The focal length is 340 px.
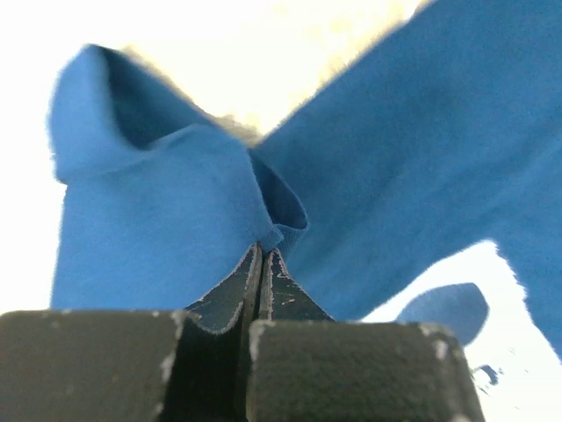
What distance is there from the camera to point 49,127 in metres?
0.163

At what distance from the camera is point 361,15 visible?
0.531 ft

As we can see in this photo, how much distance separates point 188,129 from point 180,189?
0.029 metres

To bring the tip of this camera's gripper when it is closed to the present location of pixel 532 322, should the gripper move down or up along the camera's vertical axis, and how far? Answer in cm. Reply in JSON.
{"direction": "down", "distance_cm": 5.3}

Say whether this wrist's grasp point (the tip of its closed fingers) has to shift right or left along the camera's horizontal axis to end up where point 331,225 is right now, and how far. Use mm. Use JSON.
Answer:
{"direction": "right", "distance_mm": 35}

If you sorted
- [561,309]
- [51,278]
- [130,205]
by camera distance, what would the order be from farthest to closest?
[561,309]
[51,278]
[130,205]

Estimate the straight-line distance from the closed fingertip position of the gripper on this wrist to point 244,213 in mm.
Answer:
30

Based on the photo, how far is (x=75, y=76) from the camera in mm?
152

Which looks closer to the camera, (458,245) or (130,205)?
(130,205)

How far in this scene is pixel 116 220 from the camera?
0.568 feet

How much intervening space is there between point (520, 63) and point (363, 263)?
129mm

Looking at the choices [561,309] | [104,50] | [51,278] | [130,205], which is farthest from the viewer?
[561,309]

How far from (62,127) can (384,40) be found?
15.8cm

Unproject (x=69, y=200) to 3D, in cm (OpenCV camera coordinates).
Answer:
(-10.7, -0.6, 17.4)

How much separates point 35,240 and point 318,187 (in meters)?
0.160

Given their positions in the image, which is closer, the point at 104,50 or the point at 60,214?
the point at 104,50

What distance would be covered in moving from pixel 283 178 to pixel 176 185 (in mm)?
55

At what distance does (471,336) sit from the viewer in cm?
22.0

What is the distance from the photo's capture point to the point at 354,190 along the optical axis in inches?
7.33

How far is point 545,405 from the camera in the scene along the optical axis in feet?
0.803

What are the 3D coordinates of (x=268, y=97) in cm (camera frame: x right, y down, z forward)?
(-0.6, -5.8, 17.2)

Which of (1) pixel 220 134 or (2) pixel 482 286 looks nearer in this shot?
(1) pixel 220 134

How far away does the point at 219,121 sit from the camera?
17.4 cm

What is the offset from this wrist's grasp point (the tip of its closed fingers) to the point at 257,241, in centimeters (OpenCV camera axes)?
(-0.5, -0.4, 1.9)

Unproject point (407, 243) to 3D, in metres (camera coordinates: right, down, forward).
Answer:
(0.073, 0.017, 0.197)

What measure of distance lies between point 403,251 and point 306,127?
0.299 ft

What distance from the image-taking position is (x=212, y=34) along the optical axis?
0.162 metres
